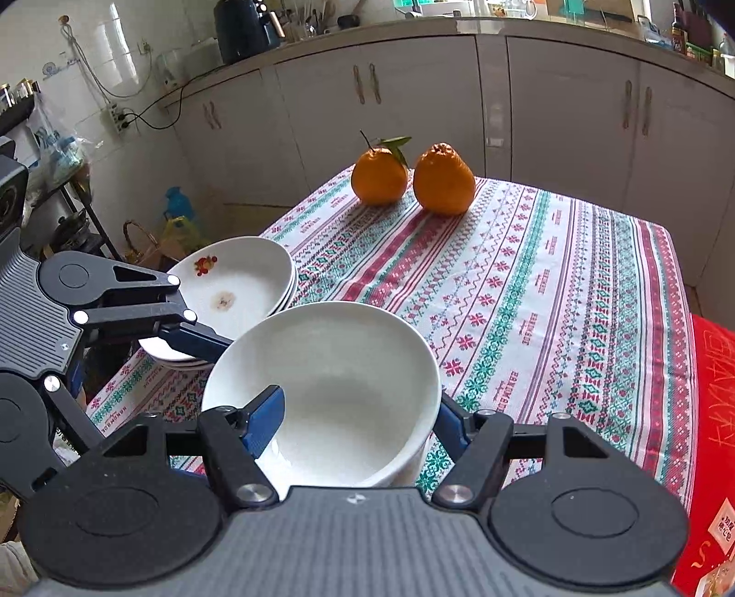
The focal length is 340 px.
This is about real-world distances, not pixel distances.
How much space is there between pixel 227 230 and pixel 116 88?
105.8 centimetres

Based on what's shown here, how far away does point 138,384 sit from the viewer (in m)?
0.32

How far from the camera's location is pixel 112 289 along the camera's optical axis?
0.471ft

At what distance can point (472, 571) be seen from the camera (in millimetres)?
35

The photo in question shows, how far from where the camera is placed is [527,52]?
62.0 centimetres

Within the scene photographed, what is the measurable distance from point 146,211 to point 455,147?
1.54m

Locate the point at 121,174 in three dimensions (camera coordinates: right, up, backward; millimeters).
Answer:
(-1196, 720, -1341)

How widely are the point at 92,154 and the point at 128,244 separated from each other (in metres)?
0.62

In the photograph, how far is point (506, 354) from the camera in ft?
0.87

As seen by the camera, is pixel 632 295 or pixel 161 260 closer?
pixel 632 295

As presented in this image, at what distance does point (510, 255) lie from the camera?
1.147ft

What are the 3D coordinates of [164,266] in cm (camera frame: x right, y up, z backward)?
(-65.9, 16.8, -103.9)

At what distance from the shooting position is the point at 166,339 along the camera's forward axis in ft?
0.53

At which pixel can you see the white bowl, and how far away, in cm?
[331, 391], 17.9 cm

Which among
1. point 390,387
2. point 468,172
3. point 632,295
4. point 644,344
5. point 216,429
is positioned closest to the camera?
point 216,429

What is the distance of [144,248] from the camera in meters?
1.44

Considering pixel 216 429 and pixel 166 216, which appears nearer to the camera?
pixel 216 429

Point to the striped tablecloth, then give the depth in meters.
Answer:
[551, 299], 0.296 meters

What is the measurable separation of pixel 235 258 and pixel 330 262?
116 millimetres
